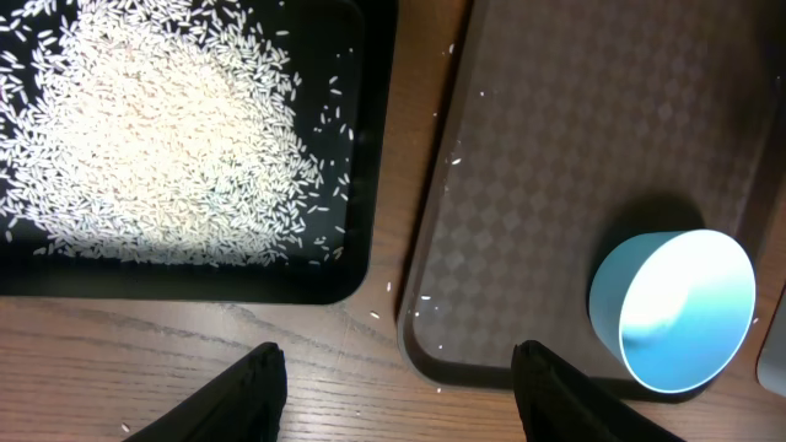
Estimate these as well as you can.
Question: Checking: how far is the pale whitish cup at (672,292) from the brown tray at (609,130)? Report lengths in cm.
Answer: 14.7cm.

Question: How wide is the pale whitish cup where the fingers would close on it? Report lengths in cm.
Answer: 11.8cm.

